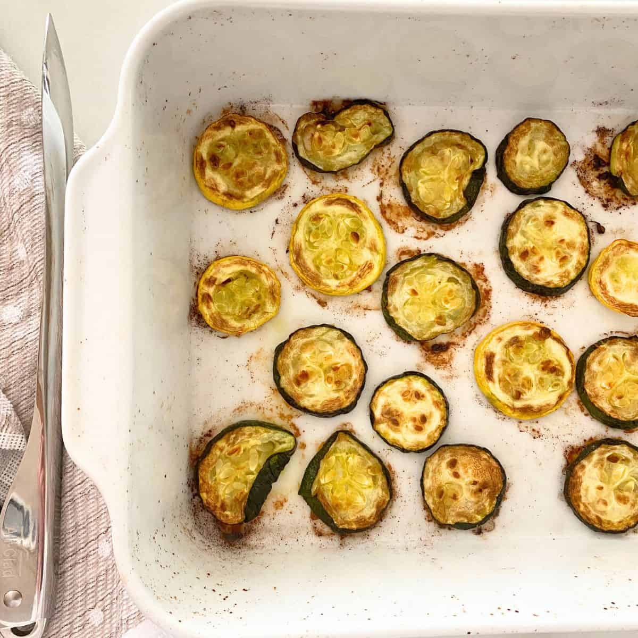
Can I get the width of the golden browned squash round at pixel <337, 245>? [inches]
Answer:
Looks like 2 inches.
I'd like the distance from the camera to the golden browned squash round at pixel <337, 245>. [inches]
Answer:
The golden browned squash round at pixel <337, 245> sits about 19 inches away.
